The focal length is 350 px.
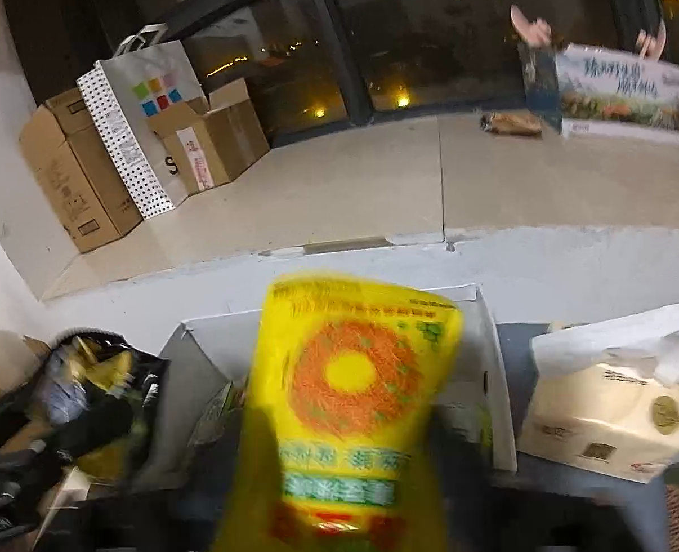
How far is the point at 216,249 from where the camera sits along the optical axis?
0.421m

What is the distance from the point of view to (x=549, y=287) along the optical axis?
0.296 metres

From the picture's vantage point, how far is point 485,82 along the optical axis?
646 millimetres

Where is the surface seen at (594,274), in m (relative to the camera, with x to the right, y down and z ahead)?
(0.247, -0.011, 0.270)

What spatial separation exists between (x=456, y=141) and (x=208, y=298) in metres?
0.445

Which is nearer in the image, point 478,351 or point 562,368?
point 562,368

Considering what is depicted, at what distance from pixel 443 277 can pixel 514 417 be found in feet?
0.487

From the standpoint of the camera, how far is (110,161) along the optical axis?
0.630 metres

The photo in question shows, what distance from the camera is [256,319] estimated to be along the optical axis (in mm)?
301

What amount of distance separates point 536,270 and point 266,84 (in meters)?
0.780

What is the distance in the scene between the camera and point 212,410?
1.091 feet

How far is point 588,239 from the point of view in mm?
255

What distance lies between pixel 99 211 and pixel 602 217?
88.1 cm

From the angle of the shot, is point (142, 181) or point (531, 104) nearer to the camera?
point (531, 104)

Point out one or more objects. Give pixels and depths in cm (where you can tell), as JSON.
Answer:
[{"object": "white box", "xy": [500, 384], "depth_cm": 17.9}, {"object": "yellow snack bag", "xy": [345, 413]}]

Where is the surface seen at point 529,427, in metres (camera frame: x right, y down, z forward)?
(0.140, 0.105, 0.206)

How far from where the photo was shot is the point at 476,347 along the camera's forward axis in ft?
0.874

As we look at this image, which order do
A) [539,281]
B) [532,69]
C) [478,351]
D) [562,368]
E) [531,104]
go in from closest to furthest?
[562,368], [478,351], [539,281], [532,69], [531,104]
